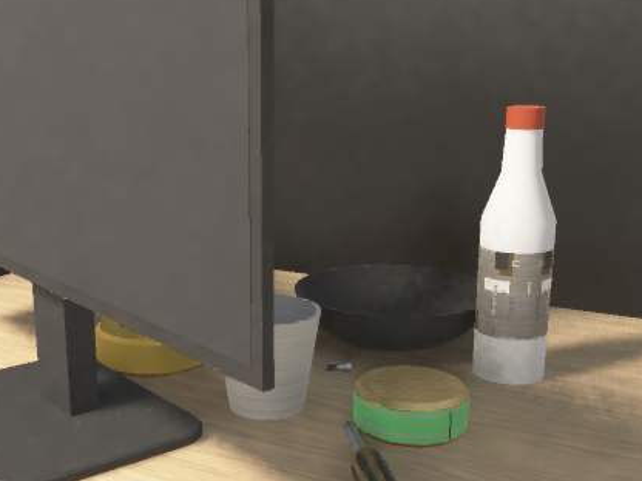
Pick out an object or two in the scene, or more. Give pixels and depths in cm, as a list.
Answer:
- bottle [516, 259]: 78.0 cm
- monitor [93, 164]: 57.7 cm
- bowl [392, 299]: 98.6 cm

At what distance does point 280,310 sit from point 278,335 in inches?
3.04

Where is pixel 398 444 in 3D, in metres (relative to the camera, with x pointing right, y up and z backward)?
(0.057, -0.150, -0.675)

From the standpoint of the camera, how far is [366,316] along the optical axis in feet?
2.69

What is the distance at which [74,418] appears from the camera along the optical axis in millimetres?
682

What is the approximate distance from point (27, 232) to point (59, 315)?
6.8 cm

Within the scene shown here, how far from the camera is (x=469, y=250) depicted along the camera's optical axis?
1206mm

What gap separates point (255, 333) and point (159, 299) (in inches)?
3.63

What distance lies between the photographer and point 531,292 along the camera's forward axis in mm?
787

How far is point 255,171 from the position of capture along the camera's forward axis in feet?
1.49

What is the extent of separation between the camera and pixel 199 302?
0.51 meters

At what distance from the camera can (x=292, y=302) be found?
0.76 meters

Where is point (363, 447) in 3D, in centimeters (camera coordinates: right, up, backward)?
(2.9, -14.0, -62.1)

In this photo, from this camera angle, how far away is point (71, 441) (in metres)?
0.64
